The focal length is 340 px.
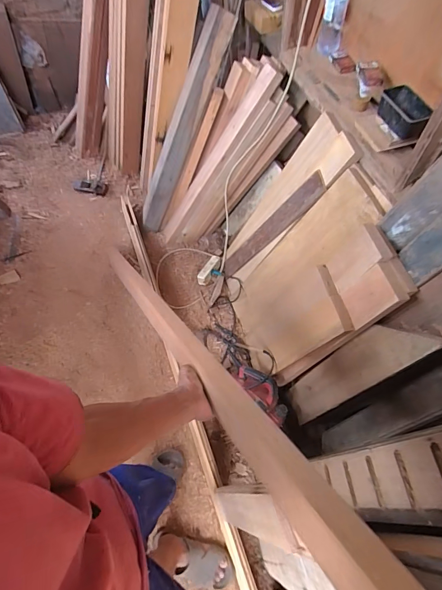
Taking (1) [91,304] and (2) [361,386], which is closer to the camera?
(2) [361,386]

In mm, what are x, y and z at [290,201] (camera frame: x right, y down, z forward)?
(239, -320, 1148)

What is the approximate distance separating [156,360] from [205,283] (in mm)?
414

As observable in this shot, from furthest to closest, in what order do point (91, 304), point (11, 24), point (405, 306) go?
point (11, 24), point (91, 304), point (405, 306)

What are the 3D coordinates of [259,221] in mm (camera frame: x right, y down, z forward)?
(149, -286, 1312)

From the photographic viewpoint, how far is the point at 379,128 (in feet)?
2.911

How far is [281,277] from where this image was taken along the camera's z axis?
1.245m

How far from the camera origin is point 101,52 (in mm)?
1670

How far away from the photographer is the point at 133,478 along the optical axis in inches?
27.96

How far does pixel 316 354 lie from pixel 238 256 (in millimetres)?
581

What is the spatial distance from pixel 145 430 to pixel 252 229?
990 mm

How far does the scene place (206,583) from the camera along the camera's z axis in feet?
3.479

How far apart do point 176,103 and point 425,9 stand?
89.6 cm

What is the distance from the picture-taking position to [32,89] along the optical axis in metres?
2.108

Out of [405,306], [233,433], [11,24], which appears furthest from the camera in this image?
[11,24]

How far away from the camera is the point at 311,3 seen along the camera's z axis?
94.7cm

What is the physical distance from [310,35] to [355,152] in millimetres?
447

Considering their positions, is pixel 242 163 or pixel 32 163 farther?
pixel 32 163

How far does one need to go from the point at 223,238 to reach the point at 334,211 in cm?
81.9

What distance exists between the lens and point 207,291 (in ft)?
5.139

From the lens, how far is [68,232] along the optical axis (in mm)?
1765

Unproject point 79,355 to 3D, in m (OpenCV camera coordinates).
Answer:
(-0.608, 0.260, 1.452)

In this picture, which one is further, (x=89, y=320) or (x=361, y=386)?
(x=89, y=320)
